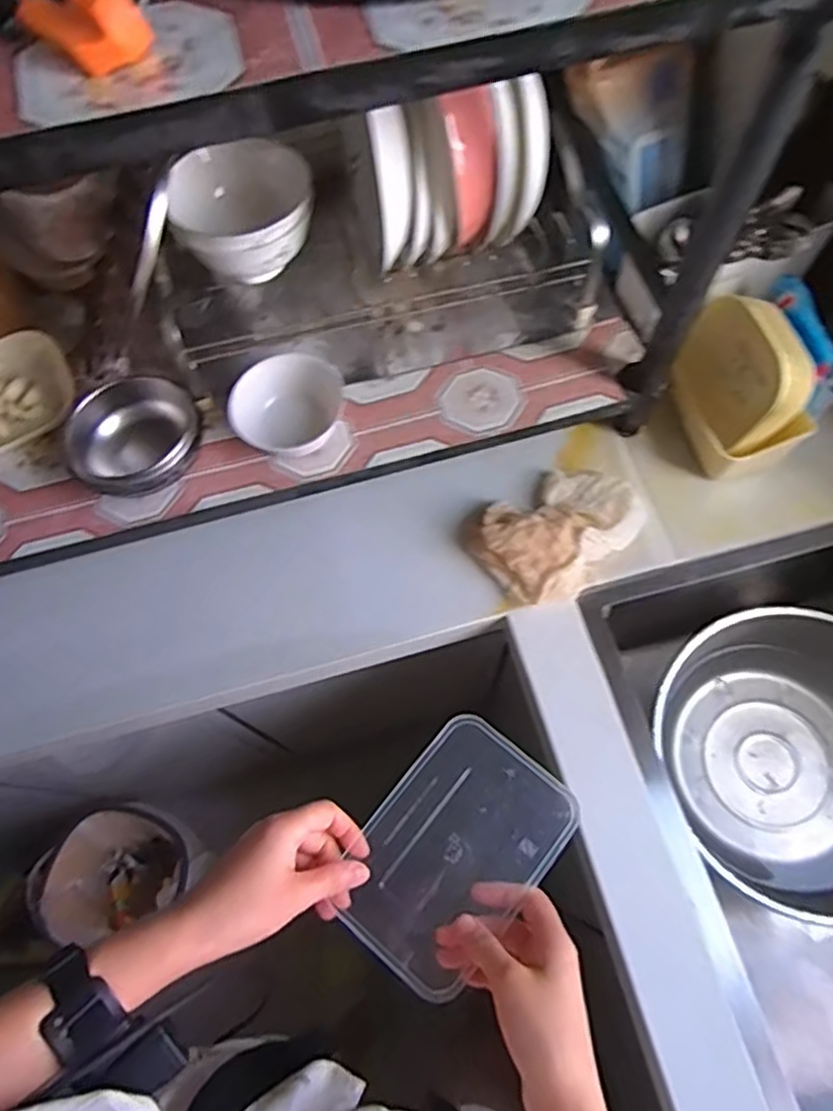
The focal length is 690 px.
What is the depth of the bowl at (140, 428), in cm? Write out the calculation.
Edges: (61, 435), (201, 435)
True span ~ 13.5 cm
Span in the image = 201 - 61 = 140 px
Distance = focal length * true span / span in the image = 690 * 13.5 / 140 = 66.5 cm
